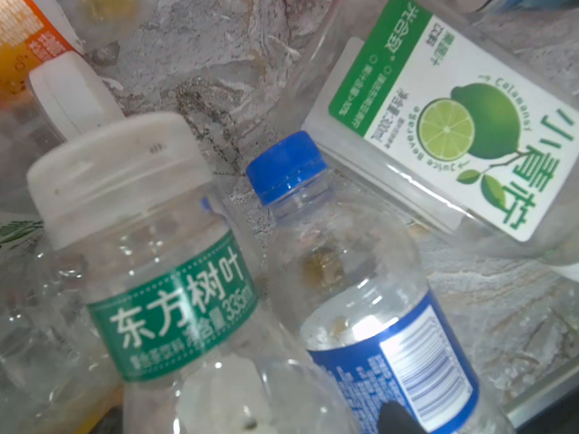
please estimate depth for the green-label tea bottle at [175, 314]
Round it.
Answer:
7 centimetres.
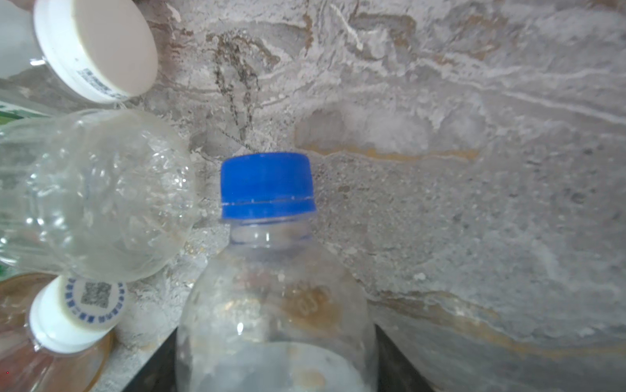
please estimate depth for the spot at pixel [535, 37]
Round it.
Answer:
10 centimetres.
